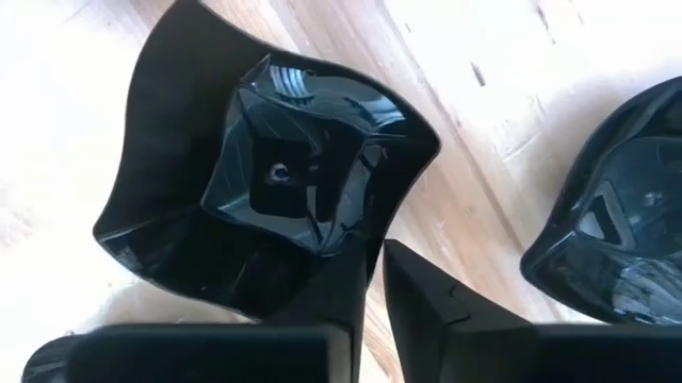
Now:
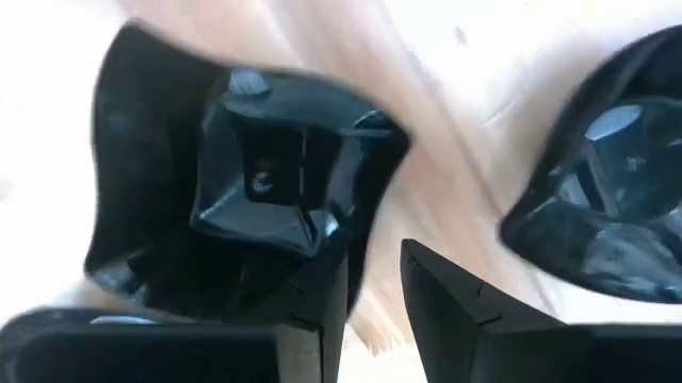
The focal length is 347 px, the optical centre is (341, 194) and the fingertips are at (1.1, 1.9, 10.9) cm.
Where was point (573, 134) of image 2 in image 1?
[594, 169]
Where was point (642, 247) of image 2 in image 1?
[666, 285]
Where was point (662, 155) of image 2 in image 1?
[677, 193]
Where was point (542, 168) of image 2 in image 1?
[564, 204]
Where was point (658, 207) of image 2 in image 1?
[677, 243]
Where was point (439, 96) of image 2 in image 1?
[457, 131]
